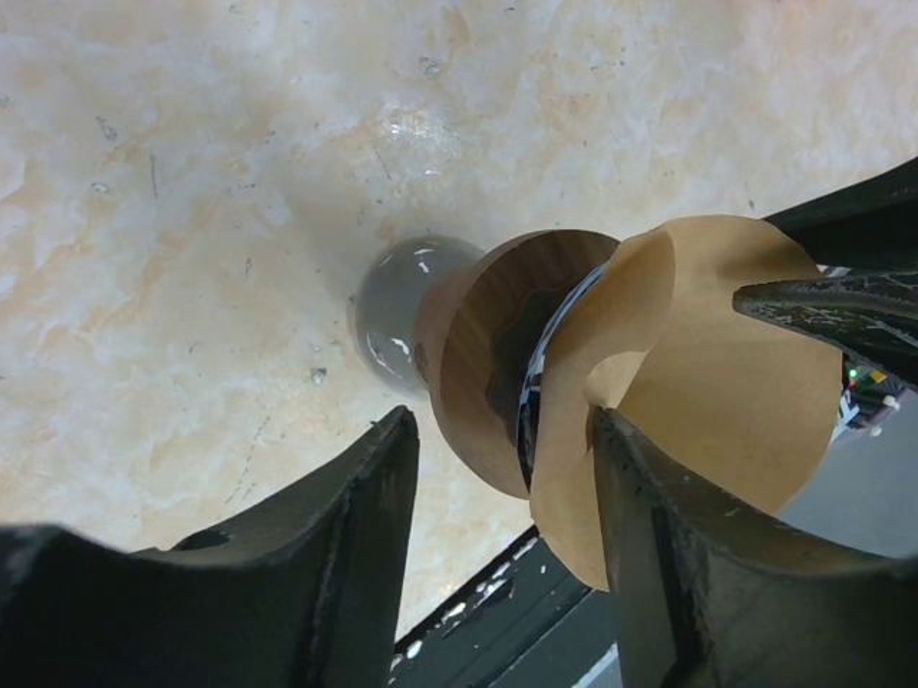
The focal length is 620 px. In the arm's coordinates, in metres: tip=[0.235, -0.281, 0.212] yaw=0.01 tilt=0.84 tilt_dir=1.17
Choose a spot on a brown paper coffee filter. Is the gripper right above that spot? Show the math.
Brown paper coffee filter: at (725, 383)
Going straight down, the gripper lands at: (430, 382)
Offset right in the picture ≈ 0.072 m
Offset up in the picture ≈ 0.003 m
Picture right, in the arm's axes = (cos(yaw), sin(yaw)) = (cos(0.01), sin(0.01)) = (1.000, 0.010)
Picture up, in the arm's axes = (-sin(yaw), cos(yaw)) = (-0.010, 1.000)
Move = offset right × picture right + offset up × picture up = 0.072 × (1.000, 0.010) + 0.003 × (-0.010, 1.000) = (0.072, 0.004) m
Goal = tip + move = (0.235, -0.281) + (0.072, 0.004) = (0.307, -0.277) m
Distance to move = √(0.072² + 0.004²) = 0.072 m
Lined up (within 0.02 m)? 0.072 ≥ 0.02, so no
